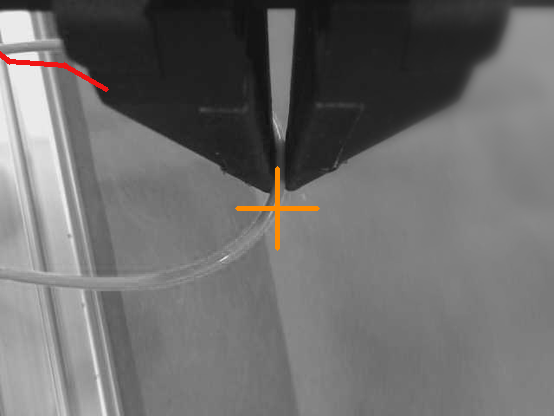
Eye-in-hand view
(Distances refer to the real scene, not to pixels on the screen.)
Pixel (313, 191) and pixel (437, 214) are 6.5 centimeters apart.
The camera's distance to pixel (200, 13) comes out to 6.6 centimeters.
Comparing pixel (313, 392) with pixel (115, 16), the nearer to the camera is pixel (115, 16).
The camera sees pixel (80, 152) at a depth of 28.2 centimeters.
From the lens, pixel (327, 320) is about 27.8 centimeters away.
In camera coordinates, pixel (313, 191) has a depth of 28.9 centimeters.
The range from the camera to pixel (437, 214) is 29.1 centimeters.
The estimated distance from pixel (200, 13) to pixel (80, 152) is 23.4 centimeters.
